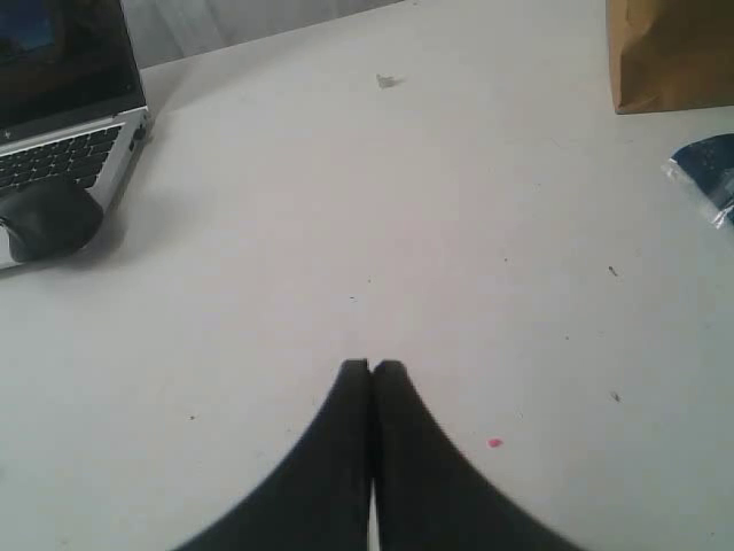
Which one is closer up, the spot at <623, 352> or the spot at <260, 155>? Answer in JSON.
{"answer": "spot at <623, 352>"}
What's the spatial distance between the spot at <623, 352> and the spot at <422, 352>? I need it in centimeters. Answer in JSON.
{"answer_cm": 9.2}
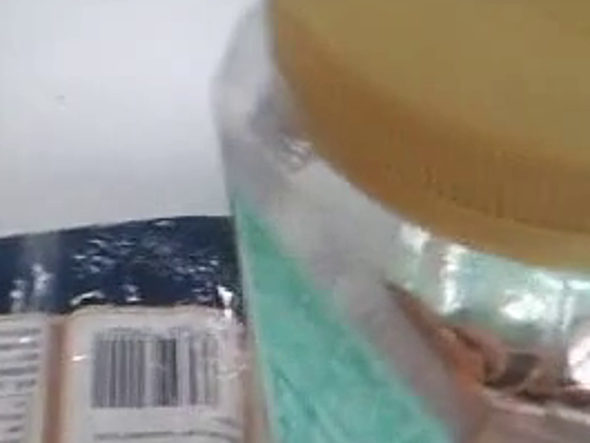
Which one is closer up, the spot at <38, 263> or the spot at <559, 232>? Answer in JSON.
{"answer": "spot at <559, 232>"}
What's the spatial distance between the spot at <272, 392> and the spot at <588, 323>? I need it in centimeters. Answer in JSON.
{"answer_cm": 11.4}
